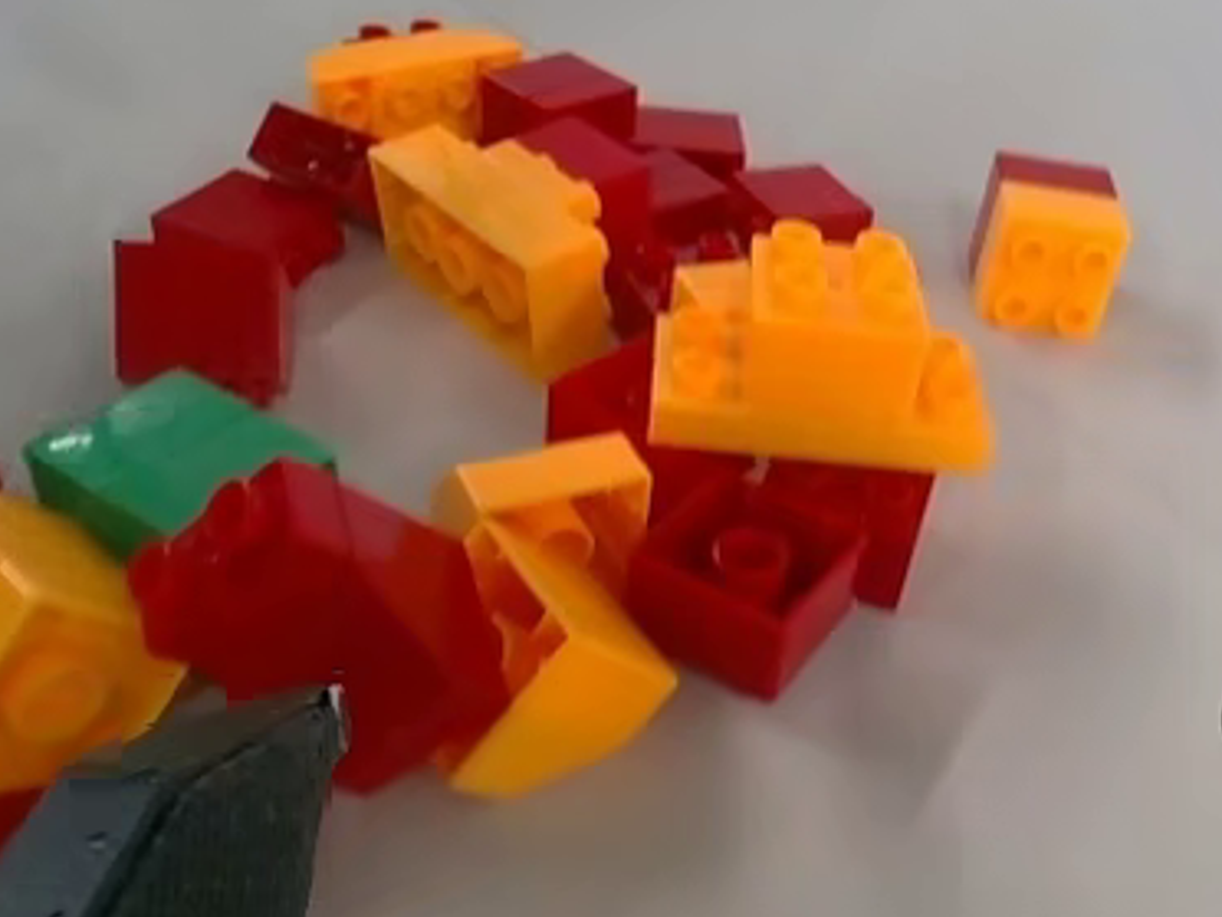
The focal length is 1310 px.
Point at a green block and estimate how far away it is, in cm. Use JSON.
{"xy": [136, 471], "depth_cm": 20.8}
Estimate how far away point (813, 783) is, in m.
0.21
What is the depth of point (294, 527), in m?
0.17
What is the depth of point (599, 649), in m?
0.20
